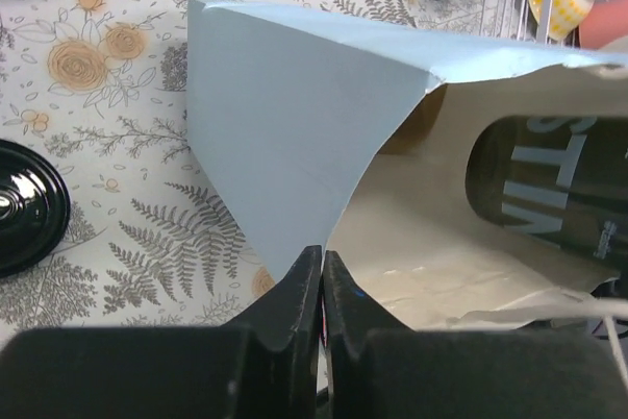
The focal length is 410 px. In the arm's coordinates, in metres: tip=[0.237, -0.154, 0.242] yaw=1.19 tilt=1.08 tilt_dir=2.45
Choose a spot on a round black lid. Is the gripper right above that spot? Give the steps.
Round black lid: at (26, 210)
Going straight down, the gripper lands at: (192, 257)
Gap right in the image ~ -0.115 m
Gap up in the image ~ 0.031 m
Image right, in the arm's axes = (cos(yaw), sin(yaw)) = (cos(1.19), sin(1.19)) = (0.372, 0.928)
Image up, in the arm's axes = (-sin(yaw), cos(yaw)) = (-0.928, 0.372)
Move = gap right * image right + gap up * image up = -0.115 * (0.372, 0.928) + 0.031 * (-0.928, 0.372) = (-0.072, -0.095) m
Target = tip + move = (0.237, -0.154) + (-0.072, -0.095) = (0.165, -0.249) m
Length of the move = sqrt((-0.072)**2 + (-0.095)**2) = 0.119 m
Lined up (within 0.02 m)? 0.119 >= 0.02, so no
